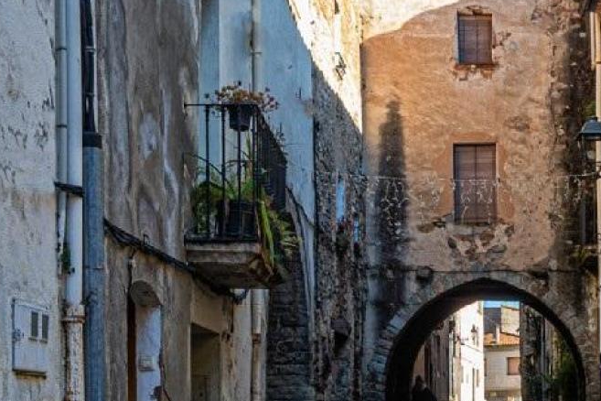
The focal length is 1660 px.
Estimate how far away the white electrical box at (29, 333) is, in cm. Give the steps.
Edges: (31, 303), (30, 375)
Actual span ≈ 30.7 cm
Span in the image = √((31 − 30)² + (375 − 303)²) = 72 px
Depth = focal length × actual span / span in the image = 1660 × 30.7 / 72 = 707.8 cm
